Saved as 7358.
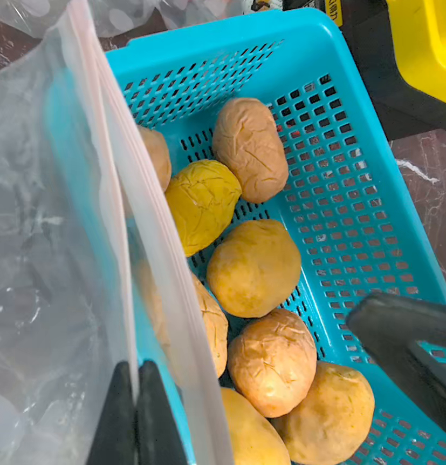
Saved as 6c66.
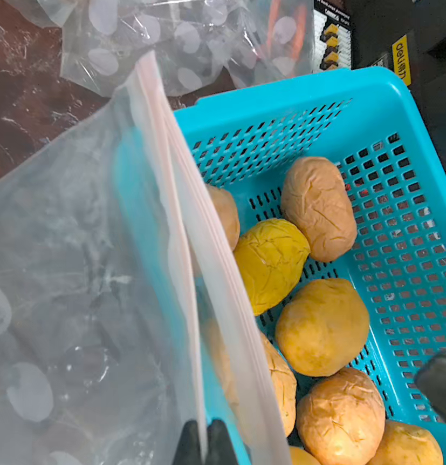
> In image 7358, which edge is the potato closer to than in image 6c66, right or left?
Left.
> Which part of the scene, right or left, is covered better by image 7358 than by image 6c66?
Right.
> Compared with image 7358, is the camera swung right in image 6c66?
No.
